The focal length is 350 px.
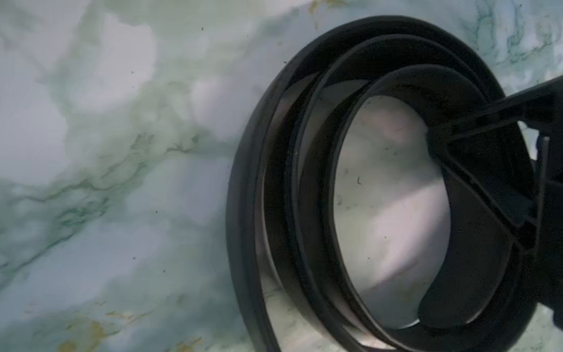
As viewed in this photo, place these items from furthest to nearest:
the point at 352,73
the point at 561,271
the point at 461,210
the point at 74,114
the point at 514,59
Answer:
the point at 514,59 → the point at 461,210 → the point at 352,73 → the point at 74,114 → the point at 561,271

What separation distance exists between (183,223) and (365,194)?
8.7 centimetres

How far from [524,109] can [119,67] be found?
0.510 feet

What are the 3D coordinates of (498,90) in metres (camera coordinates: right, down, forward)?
(0.107, -0.039, 0.178)

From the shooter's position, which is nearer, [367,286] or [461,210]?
[367,286]

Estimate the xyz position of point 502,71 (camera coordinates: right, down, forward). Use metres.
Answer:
(0.134, -0.058, 0.219)

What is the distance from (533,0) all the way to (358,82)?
15.9cm

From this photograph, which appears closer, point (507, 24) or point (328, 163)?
point (328, 163)

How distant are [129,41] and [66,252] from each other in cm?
7.9

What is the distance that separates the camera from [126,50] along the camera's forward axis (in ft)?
0.468

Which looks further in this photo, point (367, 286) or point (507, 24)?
point (507, 24)

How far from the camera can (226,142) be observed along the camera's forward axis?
15.1 centimetres

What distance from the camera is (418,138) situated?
7.42 inches

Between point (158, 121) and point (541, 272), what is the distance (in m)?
0.145

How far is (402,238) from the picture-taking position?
176 mm

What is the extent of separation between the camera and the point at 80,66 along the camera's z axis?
13.6 cm

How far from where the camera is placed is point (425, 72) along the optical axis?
160mm

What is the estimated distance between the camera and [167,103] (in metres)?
0.145

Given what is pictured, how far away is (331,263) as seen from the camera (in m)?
0.136

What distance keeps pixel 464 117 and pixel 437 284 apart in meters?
0.078

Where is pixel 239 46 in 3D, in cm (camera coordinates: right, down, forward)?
(-1.8, -5.3, 16.0)

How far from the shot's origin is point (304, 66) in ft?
0.460

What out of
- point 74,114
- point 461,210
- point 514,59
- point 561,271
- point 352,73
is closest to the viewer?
point 561,271
